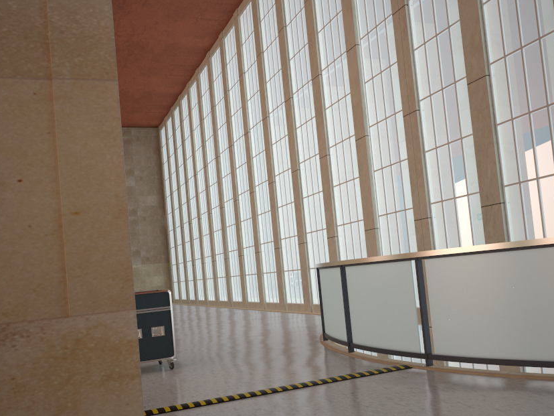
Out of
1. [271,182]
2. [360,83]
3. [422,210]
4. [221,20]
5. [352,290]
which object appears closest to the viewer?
[352,290]

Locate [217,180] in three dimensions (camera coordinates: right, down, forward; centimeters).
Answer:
(-408, -188, 4132)

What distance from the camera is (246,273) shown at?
3688cm

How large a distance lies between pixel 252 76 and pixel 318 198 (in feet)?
35.0

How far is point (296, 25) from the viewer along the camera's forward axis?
28090mm

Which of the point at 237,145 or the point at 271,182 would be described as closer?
the point at 271,182

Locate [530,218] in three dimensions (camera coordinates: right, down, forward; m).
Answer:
(6.49, 0.27, 14.91)

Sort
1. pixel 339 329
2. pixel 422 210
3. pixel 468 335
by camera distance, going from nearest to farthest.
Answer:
pixel 468 335, pixel 339 329, pixel 422 210

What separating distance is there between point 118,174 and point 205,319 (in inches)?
782

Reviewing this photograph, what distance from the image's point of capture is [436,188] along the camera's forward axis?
18.5 meters

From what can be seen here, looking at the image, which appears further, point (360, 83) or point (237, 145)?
point (237, 145)

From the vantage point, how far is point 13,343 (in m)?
4.89

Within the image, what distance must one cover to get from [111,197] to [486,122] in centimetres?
1314

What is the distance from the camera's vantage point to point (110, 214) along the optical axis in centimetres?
530

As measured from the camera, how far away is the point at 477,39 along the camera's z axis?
1634 centimetres

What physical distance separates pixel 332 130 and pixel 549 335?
18.4 m

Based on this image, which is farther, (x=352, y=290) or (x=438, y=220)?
(x=438, y=220)

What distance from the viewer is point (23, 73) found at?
524 centimetres

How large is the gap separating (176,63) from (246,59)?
10.4 metres

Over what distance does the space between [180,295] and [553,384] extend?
164 feet

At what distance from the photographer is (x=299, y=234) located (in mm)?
28467

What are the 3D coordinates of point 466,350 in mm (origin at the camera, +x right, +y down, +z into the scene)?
(2698, 2016, 8236)

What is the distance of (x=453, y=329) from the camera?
8419 mm
